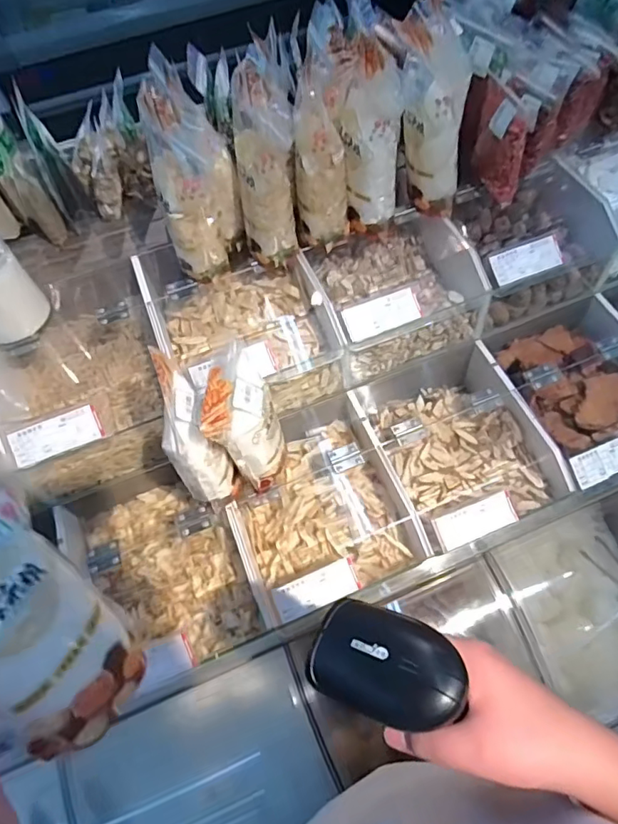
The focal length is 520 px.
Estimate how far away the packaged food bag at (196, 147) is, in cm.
57.8
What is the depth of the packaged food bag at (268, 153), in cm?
58.2
